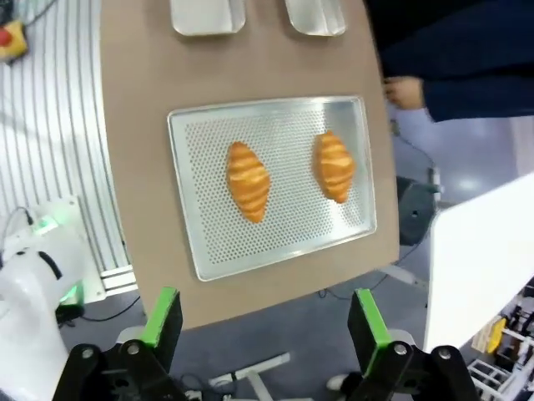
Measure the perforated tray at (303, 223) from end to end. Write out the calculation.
True size ~ 30.8 cm
Endpoints: (263, 101), (288, 258)
Apparent size = sqrt((288 - 263)**2 + (258 - 101)**2) = 159 px
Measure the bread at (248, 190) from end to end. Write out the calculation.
True size ~ 12.7 cm
Endpoints: (248, 148), (248, 220)
Apparent size = 220 - 148 = 72 px
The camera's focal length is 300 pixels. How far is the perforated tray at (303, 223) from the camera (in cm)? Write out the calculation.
Distance = focal length * true size / apparent size = 300 * 30.8 / 159 = 58.1 cm
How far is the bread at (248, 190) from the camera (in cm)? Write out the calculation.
Distance = focal length * true size / apparent size = 300 * 12.7 / 72 = 52.9 cm
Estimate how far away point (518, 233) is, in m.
1.002
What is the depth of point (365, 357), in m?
0.106
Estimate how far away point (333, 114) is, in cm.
60.2
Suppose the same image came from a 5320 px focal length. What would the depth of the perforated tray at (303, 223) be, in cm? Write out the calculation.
Distance = focal length * true size / apparent size = 5320 * 30.8 / 159 = 1030.5 cm
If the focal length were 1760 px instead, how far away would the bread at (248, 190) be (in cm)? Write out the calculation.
Distance = focal length * true size / apparent size = 1760 * 12.7 / 72 = 310.4 cm
